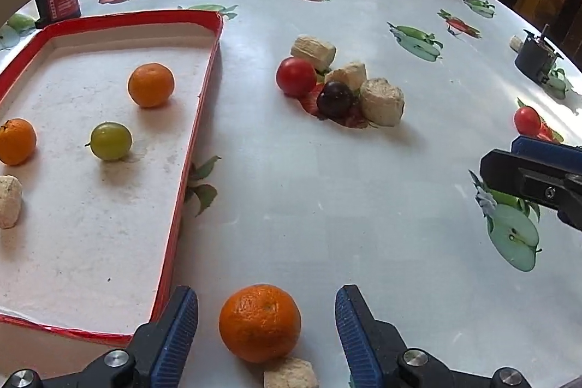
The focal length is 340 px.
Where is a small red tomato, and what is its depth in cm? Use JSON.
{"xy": [296, 76], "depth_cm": 24.4}
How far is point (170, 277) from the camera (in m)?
0.160
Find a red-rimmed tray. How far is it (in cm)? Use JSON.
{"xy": [83, 266], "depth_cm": 16.6}
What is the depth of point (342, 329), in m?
0.110
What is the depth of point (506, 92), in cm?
31.8
